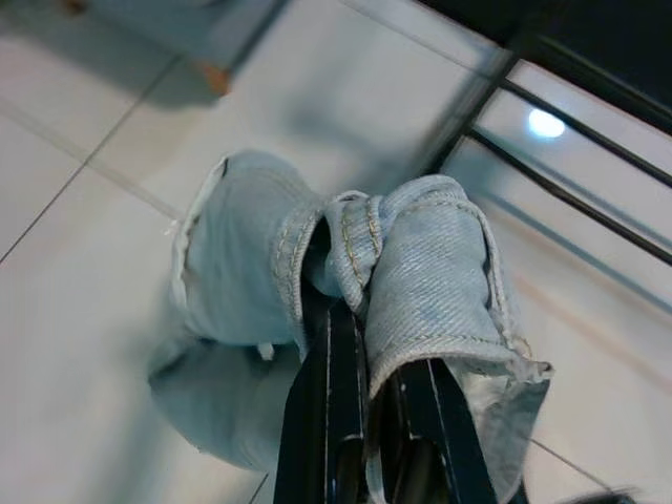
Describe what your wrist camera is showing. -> A black gripper is holding a piece of light-blue denim above a pale tiled floor, with dark metal bars to the upper right.
Which is further off, the spot at (617, 230) or the spot at (127, 105)? -> spot at (127, 105)
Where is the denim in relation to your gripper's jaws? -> The denim is held between and draped over the gripper's black jaws.
Determine whether the bunched light-blue denim garment at (432, 284) is positioned at a distance of less than 20cm from the camera. -> yes
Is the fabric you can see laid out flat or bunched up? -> Bunched up
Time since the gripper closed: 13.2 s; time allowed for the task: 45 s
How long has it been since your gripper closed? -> 13.2 s
